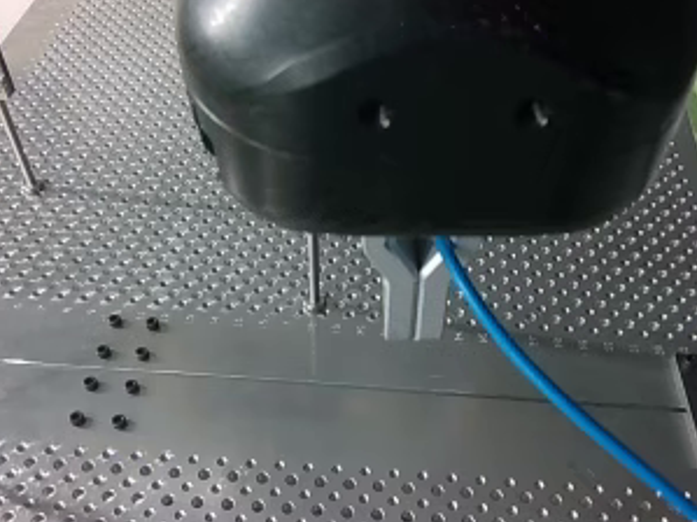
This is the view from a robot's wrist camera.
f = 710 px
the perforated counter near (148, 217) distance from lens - 66.2 centimeters
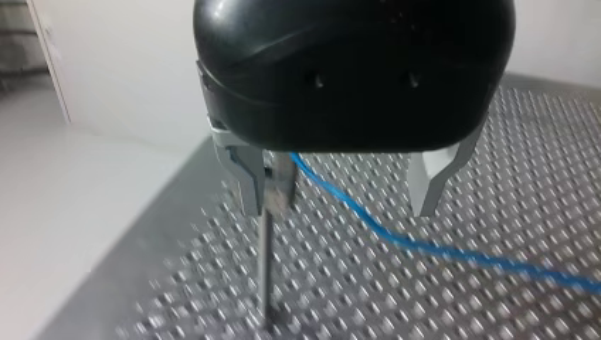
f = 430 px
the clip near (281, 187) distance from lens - 21.6 centimeters
